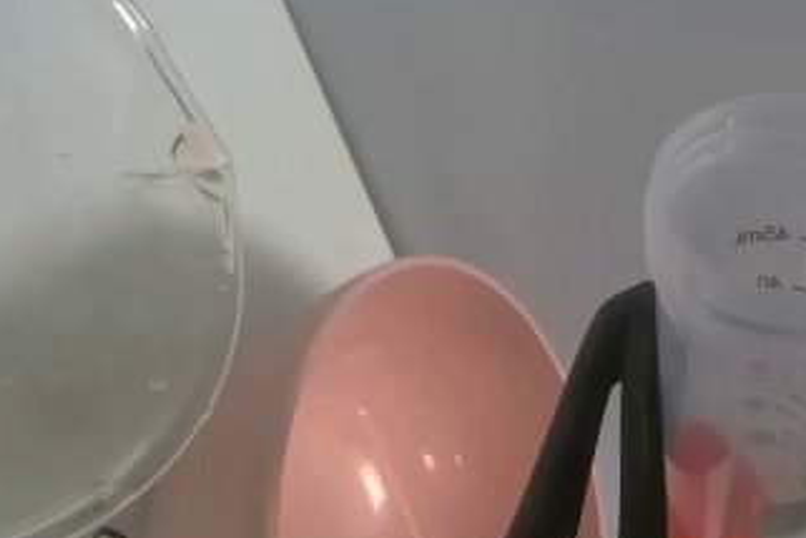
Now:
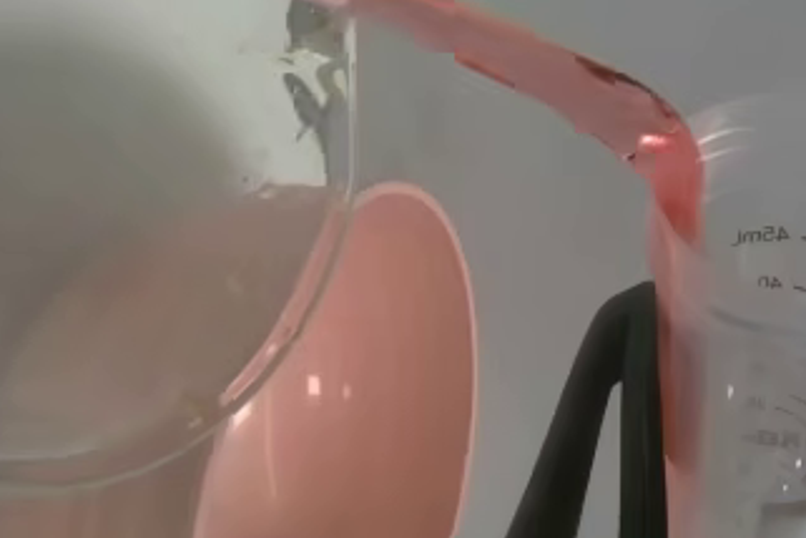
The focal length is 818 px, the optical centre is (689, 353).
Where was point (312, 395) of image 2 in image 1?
[431, 470]
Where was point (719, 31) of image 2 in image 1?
[691, 8]
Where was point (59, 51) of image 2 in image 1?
[133, 254]
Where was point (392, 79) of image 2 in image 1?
[433, 174]
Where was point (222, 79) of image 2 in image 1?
[284, 228]
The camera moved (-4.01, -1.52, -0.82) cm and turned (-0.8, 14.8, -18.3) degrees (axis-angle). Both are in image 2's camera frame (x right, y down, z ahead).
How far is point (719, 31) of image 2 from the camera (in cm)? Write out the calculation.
In image 1: (691, 8)
Lens distortion: small
With the camera's turn undone = (691, 8) rotated by (0.8, -14.8, 18.3) degrees = (593, -26)
Parallax in x = 593 - 719 = -126 px
Pixels from centre = 593 - 689 = -96 px
Depth = (focal length * move right - pixels from centre * move ahead) / parallax = (818 * (-4.01) - (-96) * (-0.82)) / (-126) = (-3280.18 - 78.72) / (-126) = -3358.9 / (-126) = 26.7 cm
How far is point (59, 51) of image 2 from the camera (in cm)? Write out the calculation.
In image 1: (133, 254)
Lens distortion: too large to triangulate
Depth ≈ 17.8 cm
